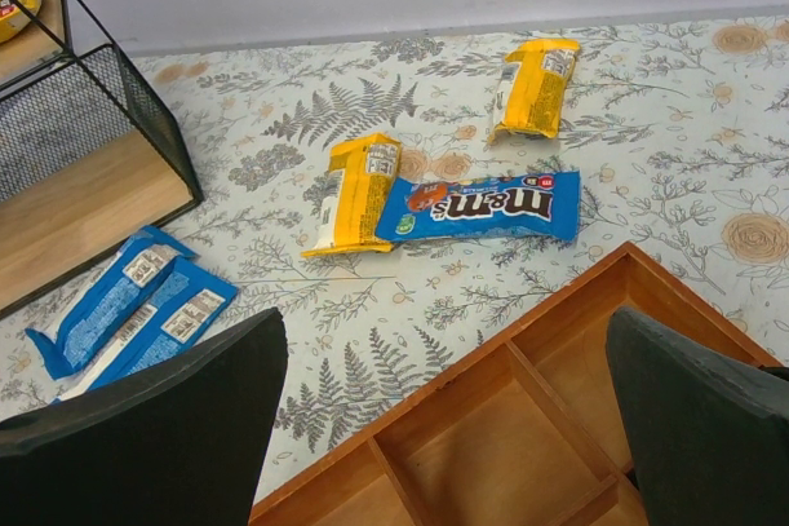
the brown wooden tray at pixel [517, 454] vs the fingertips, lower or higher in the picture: lower
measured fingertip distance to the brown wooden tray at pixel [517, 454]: 17.6 centimeters
